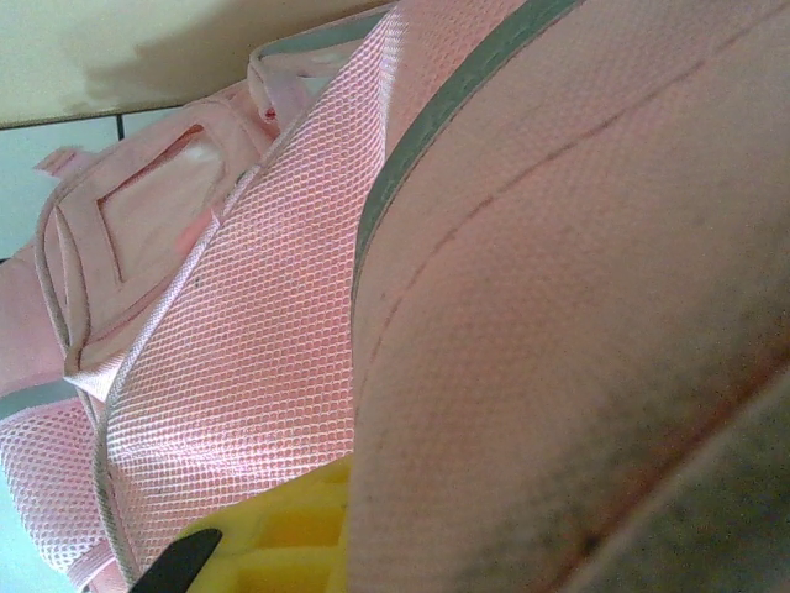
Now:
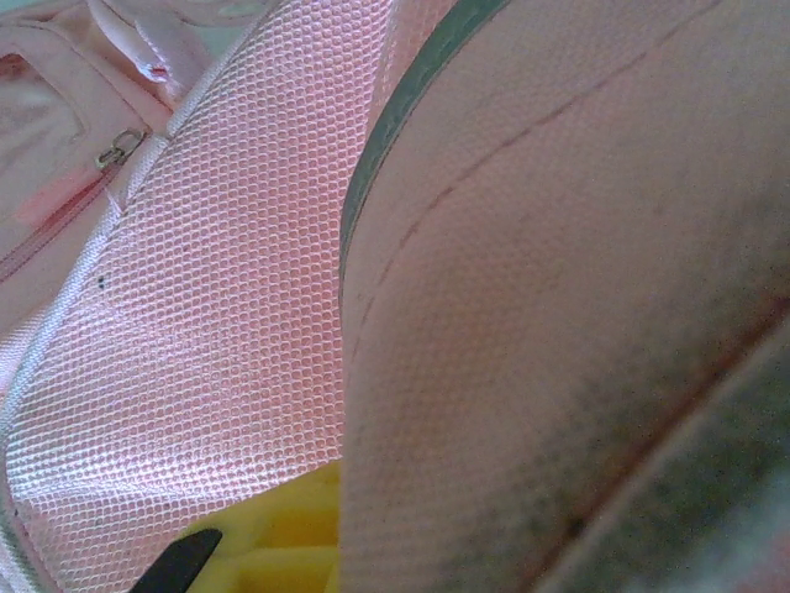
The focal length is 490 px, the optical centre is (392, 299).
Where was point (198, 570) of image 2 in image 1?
on the gripper
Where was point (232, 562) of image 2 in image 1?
on the gripper
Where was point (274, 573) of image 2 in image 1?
on the gripper
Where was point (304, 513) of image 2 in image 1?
on the gripper
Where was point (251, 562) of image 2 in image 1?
on the gripper
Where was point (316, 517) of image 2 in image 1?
on the gripper
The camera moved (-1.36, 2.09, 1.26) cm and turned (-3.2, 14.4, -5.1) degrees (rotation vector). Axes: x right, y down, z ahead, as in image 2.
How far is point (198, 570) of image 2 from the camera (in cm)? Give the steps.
In image 1: it moves with the camera, so can't triangulate
Depth by eye ≈ 5.5 cm
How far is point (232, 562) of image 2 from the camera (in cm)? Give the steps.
In image 1: it moves with the camera, so can't triangulate
Depth by eye ≈ 5.7 cm
